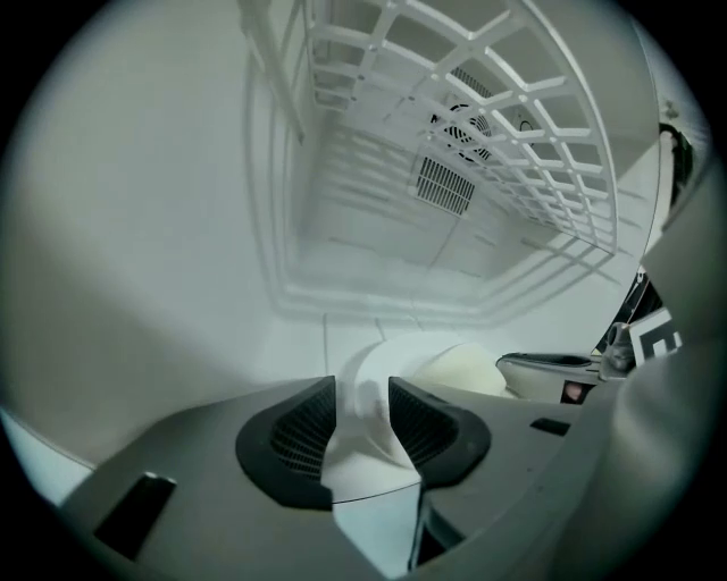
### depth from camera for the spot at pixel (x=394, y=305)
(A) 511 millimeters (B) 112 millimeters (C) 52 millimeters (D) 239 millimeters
D

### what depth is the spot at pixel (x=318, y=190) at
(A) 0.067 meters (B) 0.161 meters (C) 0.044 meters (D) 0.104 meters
B

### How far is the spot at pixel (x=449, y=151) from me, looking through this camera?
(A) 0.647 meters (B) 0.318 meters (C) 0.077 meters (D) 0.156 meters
D

